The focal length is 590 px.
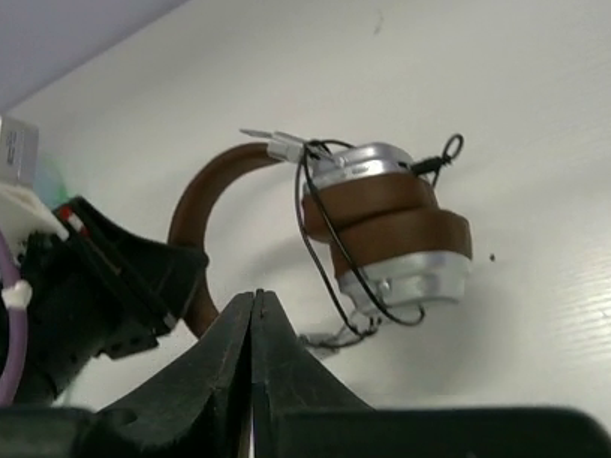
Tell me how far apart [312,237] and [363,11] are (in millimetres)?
291

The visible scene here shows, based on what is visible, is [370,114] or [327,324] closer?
[327,324]

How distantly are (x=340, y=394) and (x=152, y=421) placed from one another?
27 mm

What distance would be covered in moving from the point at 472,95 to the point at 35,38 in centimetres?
59.1

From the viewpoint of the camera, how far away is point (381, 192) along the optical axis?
307 mm

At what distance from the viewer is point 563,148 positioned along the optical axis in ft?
1.282

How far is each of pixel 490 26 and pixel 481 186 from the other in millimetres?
136

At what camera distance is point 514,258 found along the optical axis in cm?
37.9

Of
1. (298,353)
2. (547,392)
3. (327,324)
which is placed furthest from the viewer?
(327,324)

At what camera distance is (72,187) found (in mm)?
663

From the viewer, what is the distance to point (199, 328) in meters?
0.402

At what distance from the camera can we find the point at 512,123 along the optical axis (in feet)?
1.365

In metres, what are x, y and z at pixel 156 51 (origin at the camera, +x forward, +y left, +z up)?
(0.681, 0.174, 0.207)

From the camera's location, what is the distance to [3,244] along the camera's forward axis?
264 millimetres

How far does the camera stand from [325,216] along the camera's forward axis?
0.314 metres

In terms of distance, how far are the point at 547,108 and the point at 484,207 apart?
80 mm

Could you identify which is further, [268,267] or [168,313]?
[268,267]

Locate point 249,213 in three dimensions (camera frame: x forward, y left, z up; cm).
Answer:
(50.9, 4.9, 1.4)

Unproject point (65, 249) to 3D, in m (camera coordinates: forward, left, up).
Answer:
(0.321, 0.133, -0.011)

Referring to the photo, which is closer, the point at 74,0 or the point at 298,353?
the point at 298,353

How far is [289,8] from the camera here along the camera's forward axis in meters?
0.587

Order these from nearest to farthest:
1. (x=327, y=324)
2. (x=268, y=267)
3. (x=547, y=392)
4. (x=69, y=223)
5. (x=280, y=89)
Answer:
(x=69, y=223), (x=547, y=392), (x=327, y=324), (x=268, y=267), (x=280, y=89)

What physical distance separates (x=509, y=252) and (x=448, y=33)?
0.194 m
